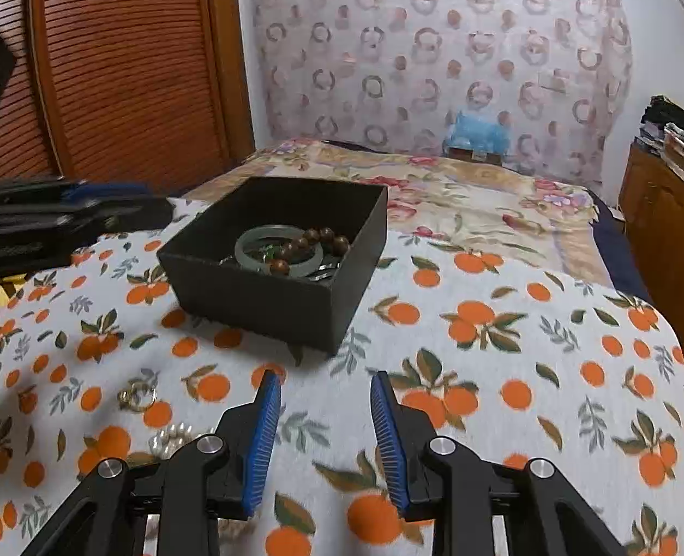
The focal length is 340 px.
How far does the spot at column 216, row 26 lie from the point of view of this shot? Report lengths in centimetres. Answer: The camera is 100.0 cm from the spot at column 216, row 26.
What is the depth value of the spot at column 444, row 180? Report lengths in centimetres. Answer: The depth is 115.9 cm.
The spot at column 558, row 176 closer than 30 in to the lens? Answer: no
